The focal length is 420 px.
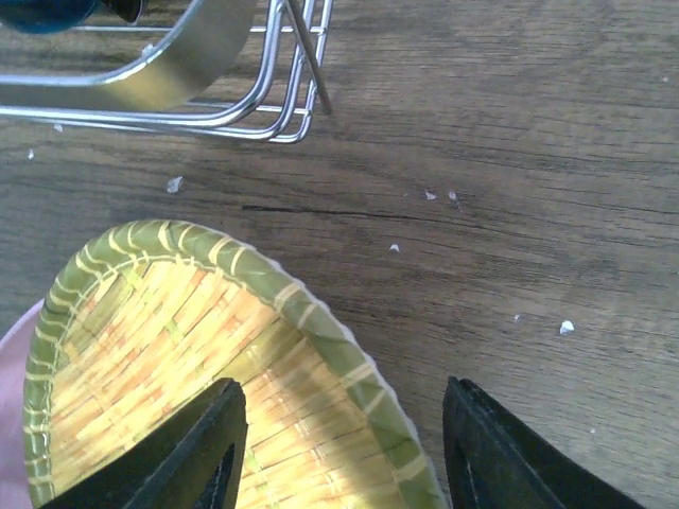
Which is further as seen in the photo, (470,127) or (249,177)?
(249,177)

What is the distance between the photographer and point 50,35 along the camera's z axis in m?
0.213

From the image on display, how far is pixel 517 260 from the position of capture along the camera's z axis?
15.6 centimetres

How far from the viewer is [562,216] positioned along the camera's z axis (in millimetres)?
152

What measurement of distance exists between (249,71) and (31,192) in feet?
0.448

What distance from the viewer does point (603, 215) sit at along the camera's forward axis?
14.9 cm

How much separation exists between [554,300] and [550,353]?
20 mm

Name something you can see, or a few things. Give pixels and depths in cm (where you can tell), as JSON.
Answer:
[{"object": "mug", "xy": [42, 13]}, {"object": "wooden table", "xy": [530, 212], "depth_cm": 15.5}]

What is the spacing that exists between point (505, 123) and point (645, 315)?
8.6 centimetres

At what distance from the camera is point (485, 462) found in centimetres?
7.1

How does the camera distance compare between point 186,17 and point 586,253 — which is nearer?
point 186,17

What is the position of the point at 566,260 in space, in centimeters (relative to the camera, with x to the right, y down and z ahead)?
(8.4, 0.2, 15.2)

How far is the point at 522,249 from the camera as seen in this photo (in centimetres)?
15.6

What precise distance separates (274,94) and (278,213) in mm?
53

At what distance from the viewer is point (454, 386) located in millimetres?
89

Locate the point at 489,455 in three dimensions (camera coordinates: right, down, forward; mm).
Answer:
(25, 34, 69)

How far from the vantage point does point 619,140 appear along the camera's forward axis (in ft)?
0.483

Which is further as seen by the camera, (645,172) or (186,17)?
(645,172)
